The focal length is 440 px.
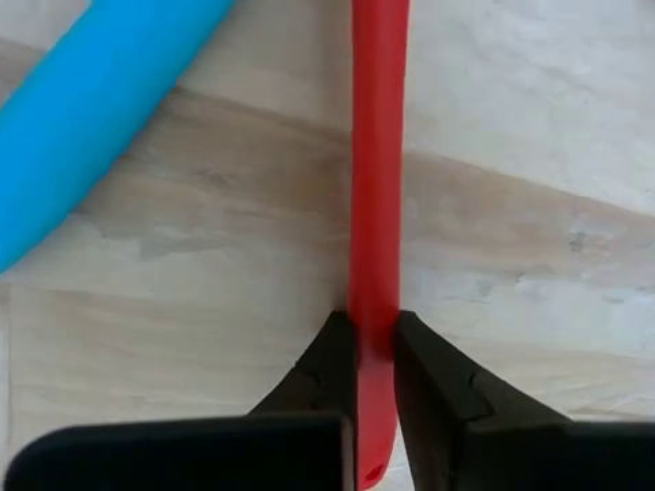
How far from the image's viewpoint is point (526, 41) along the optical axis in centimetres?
9.0

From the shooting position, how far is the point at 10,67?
0.075 meters

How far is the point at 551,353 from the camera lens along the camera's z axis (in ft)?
0.391

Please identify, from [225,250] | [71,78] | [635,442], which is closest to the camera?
[635,442]

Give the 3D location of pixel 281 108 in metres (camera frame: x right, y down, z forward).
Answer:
(-0.008, -0.025, 0.080)

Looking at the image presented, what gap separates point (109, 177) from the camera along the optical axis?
0.079 metres

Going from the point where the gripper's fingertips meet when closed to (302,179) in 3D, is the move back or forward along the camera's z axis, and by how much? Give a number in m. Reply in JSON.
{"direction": "back", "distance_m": 0.019}

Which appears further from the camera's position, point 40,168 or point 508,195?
point 508,195

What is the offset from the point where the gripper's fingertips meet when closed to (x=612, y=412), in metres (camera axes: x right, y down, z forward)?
(0.074, 0.030, 0.020)

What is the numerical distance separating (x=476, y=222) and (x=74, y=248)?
0.279 feet

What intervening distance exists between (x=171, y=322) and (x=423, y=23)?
8.0 cm

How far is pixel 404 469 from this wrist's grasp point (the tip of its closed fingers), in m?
0.047

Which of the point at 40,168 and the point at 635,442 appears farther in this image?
the point at 40,168

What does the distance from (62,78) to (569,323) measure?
0.125 metres

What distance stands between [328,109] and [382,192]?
1.8cm

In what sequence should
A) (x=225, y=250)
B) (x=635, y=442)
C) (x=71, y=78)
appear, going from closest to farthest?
(x=635, y=442)
(x=71, y=78)
(x=225, y=250)

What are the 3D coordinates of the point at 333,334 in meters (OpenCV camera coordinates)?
(0.001, 0.018, 0.089)

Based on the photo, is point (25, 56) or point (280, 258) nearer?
point (25, 56)

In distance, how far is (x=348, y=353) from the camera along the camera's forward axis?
0.266ft

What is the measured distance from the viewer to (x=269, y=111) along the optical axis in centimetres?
8.0

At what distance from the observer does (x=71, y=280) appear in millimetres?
85

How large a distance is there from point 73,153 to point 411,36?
0.064 metres

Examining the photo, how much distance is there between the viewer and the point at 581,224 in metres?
0.109

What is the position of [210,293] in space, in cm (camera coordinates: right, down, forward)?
(-2.5, 1.0, 9.6)

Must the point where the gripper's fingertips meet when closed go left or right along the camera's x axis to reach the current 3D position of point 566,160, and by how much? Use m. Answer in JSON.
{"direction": "right", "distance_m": 0.044}

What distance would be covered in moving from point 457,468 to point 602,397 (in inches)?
3.70

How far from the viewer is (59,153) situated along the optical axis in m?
0.066
